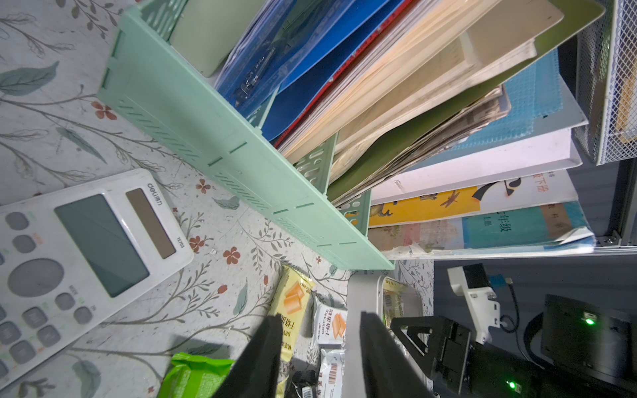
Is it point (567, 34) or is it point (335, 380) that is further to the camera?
point (335, 380)

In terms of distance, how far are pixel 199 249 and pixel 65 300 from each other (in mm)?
83

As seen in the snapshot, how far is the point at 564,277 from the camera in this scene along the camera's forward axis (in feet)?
1.99

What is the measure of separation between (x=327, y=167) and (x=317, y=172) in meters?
0.02

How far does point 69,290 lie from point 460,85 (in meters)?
0.27

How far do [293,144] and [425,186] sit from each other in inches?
6.86

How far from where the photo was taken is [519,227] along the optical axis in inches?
8.38

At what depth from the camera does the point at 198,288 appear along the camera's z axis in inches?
7.56

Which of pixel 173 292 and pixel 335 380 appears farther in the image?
pixel 335 380

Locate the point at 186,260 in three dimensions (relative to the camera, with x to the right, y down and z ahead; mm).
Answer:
(-104, 46, 177)

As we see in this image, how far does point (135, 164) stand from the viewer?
0.17m

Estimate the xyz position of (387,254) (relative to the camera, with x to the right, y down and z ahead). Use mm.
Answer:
(88, 67, 284)

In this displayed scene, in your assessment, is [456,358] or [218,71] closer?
[218,71]

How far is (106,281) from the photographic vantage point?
0.457ft

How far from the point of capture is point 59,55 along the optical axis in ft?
0.49

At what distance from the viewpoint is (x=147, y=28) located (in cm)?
11.4

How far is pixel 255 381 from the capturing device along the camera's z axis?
6.2 centimetres

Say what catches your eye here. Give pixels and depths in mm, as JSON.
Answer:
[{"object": "white calculator", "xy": [86, 247], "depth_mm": 135}]
